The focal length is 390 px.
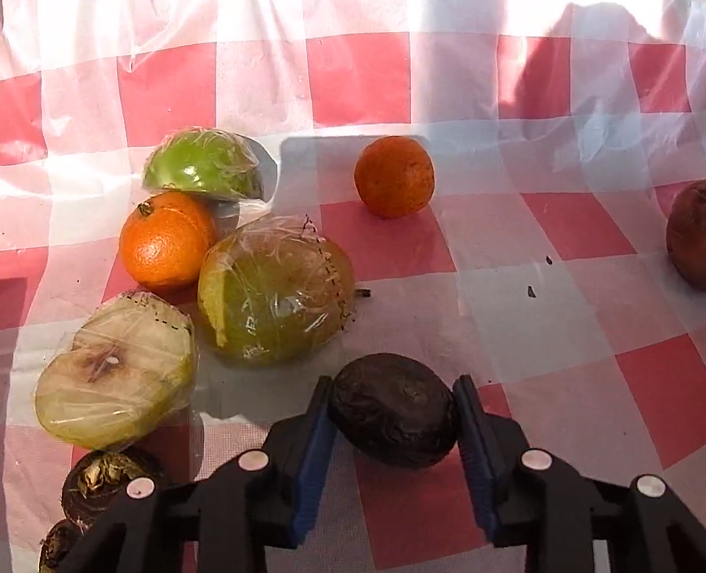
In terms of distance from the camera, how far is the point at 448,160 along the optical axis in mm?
216

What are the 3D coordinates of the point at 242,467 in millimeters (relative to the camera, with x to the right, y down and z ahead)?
(-25, 39, 76)

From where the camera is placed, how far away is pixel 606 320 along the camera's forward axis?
14.8 centimetres

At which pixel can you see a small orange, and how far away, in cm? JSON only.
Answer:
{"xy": [394, 176], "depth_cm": 16.9}

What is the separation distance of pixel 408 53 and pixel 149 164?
0.143m

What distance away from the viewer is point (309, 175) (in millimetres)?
210

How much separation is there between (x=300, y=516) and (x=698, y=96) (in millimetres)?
345

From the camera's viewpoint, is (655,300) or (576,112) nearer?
(655,300)

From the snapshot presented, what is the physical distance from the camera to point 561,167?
0.215m

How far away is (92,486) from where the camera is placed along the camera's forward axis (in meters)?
0.086

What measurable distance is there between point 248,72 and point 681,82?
29.4 centimetres

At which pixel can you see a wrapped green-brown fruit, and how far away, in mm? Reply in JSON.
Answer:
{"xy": [273, 291], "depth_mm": 128}

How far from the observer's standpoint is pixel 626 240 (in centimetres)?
18.1

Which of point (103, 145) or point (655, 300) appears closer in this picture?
point (655, 300)

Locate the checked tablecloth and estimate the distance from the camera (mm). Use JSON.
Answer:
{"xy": [557, 357], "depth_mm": 137}

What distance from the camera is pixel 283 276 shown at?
0.429 ft

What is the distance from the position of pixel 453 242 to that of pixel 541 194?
0.249ft

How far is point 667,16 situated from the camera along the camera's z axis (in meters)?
0.156

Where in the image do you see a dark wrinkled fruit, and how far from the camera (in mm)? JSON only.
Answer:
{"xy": [393, 411], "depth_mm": 100}

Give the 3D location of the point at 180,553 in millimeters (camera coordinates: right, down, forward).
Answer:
(-40, 57, 64)

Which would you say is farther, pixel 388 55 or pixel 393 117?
pixel 393 117
